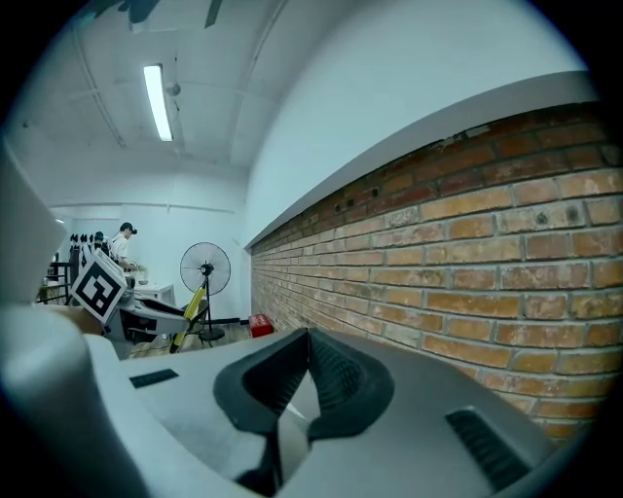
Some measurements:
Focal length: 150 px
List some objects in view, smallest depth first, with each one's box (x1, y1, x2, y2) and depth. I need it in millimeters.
- red box: [249, 314, 274, 338], 1251 mm
- black pedestal fan: [180, 242, 231, 342], 1841 mm

